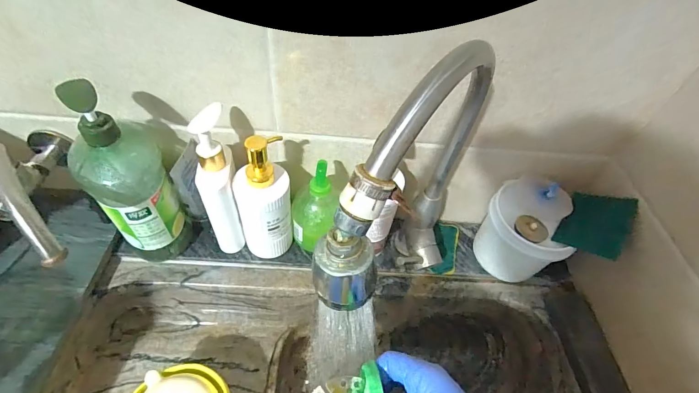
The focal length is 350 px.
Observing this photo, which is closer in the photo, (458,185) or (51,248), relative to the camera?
(51,248)

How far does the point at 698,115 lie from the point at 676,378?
311 mm

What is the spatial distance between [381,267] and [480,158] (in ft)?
0.750

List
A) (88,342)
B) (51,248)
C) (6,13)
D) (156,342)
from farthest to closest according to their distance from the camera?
1. (156,342)
2. (88,342)
3. (6,13)
4. (51,248)

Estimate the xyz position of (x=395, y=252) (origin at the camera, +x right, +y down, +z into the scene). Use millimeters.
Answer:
(78, 94, 590)

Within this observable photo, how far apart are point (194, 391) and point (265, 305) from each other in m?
0.156

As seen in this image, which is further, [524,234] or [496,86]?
[524,234]

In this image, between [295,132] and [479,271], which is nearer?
[295,132]

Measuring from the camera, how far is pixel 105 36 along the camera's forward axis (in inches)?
15.28

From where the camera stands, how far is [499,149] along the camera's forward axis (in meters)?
0.519

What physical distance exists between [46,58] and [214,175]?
0.225 m

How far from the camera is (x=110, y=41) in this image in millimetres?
392

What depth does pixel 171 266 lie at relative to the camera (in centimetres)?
53.5

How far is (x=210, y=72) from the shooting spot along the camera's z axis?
418 mm

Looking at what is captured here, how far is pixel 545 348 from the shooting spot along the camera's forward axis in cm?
56.3

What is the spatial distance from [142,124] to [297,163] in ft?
0.698

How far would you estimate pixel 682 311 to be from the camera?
39.8 cm

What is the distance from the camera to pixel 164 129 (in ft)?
1.634

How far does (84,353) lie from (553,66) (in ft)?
2.397

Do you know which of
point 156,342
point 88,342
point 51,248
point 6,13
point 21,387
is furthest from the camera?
point 156,342

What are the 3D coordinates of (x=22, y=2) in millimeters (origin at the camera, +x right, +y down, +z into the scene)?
(-338, -202, 364)

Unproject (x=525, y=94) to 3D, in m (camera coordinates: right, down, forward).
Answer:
(0.221, -0.128, 0.440)

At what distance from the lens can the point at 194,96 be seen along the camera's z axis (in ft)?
1.448
